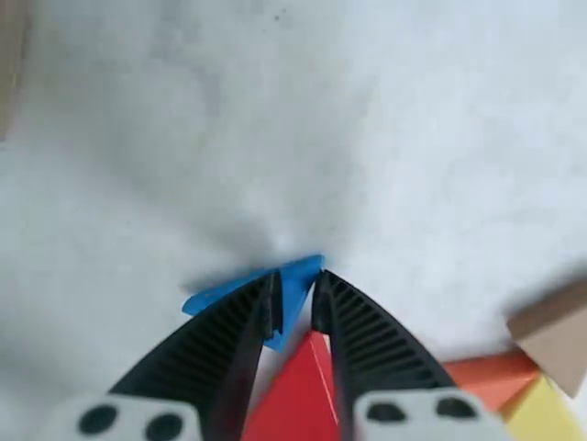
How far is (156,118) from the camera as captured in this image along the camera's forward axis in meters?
0.101

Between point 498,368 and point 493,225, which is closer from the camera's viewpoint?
point 493,225

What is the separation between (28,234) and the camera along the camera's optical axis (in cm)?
12.5

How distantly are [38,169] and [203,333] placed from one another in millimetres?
64

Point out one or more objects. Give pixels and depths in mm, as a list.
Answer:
- red triangle (298, 400): 140 mm
- light blue triangle (292, 294): 121 mm

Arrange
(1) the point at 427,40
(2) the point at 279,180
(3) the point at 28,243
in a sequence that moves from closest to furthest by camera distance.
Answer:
(1) the point at 427,40 → (2) the point at 279,180 → (3) the point at 28,243

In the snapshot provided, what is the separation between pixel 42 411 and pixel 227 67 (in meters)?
0.172

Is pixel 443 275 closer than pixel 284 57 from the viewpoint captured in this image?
No

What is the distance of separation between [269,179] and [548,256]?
0.250 feet

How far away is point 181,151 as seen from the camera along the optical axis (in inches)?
4.12

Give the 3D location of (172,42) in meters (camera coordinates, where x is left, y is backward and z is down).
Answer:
(0.029, -0.091, -0.039)

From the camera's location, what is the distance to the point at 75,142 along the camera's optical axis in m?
0.107

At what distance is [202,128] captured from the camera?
101mm

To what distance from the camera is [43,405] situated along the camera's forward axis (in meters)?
0.174

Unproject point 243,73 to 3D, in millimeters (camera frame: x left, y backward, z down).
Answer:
(13, -93, -33)

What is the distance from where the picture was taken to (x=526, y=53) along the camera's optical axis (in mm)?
85

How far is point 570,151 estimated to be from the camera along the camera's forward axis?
9.4 centimetres

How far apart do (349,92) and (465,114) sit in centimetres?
2.6
